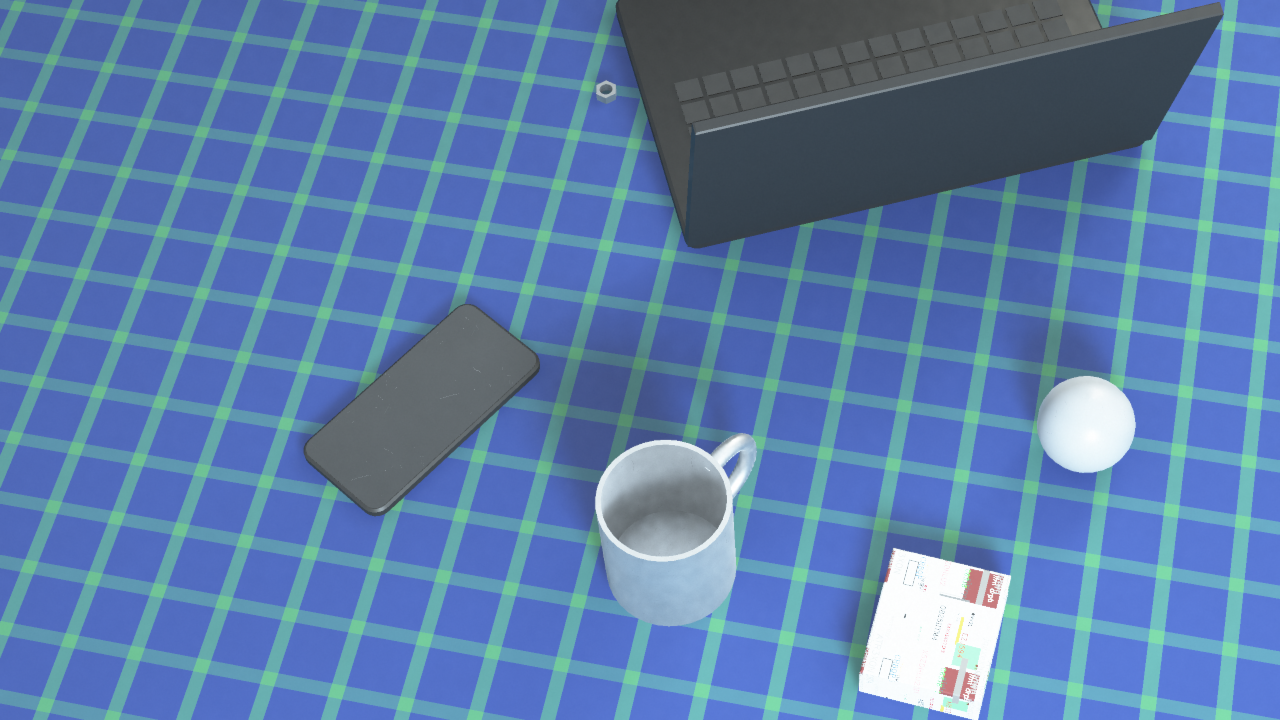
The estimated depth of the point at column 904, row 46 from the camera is 1.52 meters.
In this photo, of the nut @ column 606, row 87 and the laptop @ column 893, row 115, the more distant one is the nut.
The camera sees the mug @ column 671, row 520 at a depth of 1.35 meters.
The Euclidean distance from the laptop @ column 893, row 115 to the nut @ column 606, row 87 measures 0.27 meters.
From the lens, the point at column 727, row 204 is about 1.39 meters away.
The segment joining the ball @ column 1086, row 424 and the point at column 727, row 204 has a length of 0.25 meters.
